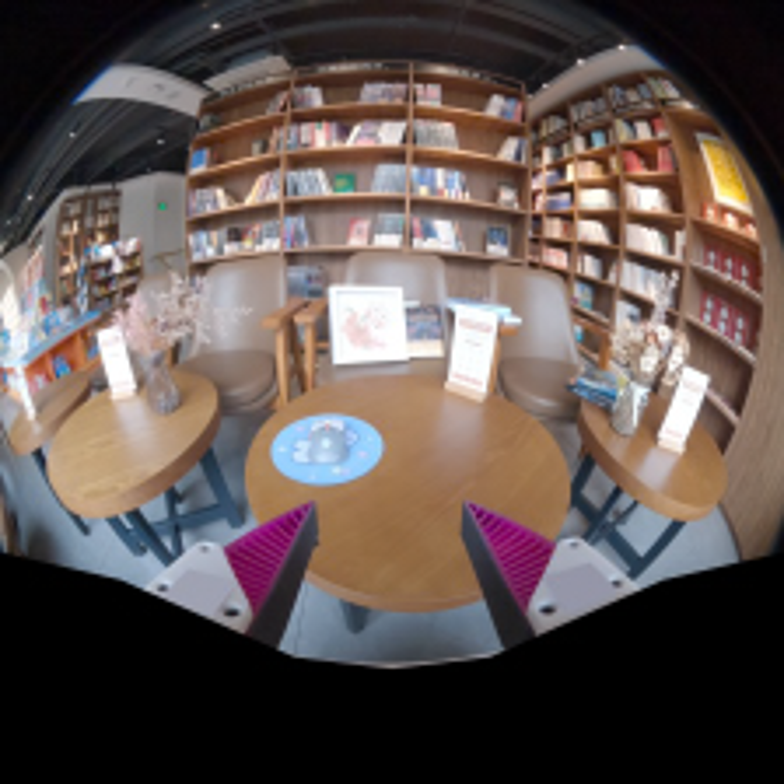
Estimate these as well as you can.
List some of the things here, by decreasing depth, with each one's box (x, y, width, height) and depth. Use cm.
1. book: [346, 217, 25, 28], 206.6 cm
2. book: [486, 228, 25, 28], 199.5 cm
3. book: [332, 172, 25, 20], 183.9 cm
4. gray leather chair: [294, 248, 158, 140], 124.4 cm
5. book: [406, 304, 38, 53], 120.8 cm
6. gray leather chair: [490, 262, 112, 158], 120.2 cm
7. white framed picture: [329, 287, 81, 77], 112.1 cm
8. gray leather chair: [178, 256, 126, 160], 111.1 cm
9. white sign stand: [444, 304, 53, 98], 69.1 cm
10. glass vase: [609, 382, 42, 56], 56.5 cm
11. glass vase: [144, 350, 38, 66], 55.1 cm
12. blue round mat: [270, 413, 115, 73], 53.3 cm
13. gray computer mouse: [308, 424, 38, 42], 49.2 cm

